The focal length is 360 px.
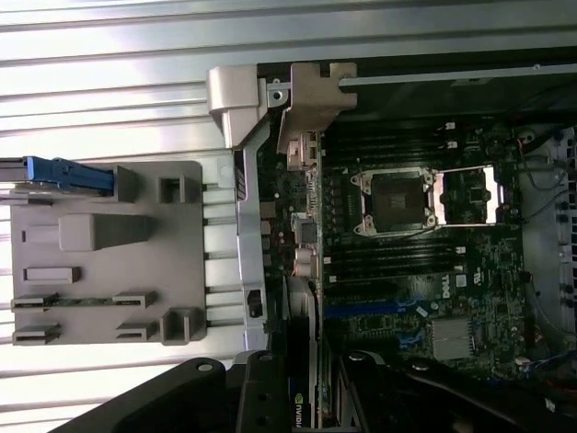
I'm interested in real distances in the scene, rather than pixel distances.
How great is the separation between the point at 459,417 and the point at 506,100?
1.131ft

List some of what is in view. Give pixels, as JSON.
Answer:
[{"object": "gpu", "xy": [301, 401]}]

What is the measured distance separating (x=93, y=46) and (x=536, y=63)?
443 millimetres

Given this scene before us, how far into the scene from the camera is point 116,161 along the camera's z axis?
0.42 metres

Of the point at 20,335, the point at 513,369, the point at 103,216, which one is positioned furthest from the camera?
the point at 513,369

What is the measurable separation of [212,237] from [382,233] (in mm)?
194

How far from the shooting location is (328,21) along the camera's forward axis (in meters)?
0.42

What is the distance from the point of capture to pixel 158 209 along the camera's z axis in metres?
0.41

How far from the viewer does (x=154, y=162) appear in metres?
0.41

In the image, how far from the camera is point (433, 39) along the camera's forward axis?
0.43 m

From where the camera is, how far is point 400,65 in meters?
0.26

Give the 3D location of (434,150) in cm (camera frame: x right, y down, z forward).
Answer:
(16.4, -7.4, 40.6)

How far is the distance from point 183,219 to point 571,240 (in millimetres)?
451

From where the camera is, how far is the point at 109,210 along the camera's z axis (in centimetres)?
40.8

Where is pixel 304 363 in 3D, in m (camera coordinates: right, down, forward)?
(0.006, 0.056, 0.137)

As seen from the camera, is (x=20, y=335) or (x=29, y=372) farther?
(x=29, y=372)

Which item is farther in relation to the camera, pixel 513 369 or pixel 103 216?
pixel 513 369

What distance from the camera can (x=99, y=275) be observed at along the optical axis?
1.348 ft
